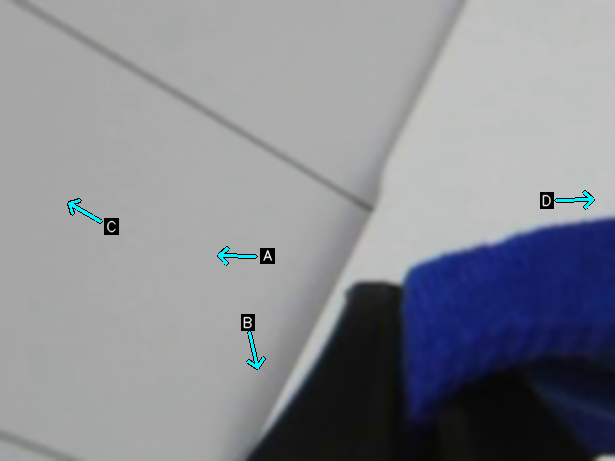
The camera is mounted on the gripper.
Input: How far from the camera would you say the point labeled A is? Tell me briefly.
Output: About 113.6 cm from the camera.
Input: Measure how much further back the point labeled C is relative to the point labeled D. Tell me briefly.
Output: 16.2 cm more distance.
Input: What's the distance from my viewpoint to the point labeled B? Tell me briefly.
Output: About 117.8 cm from the camera.
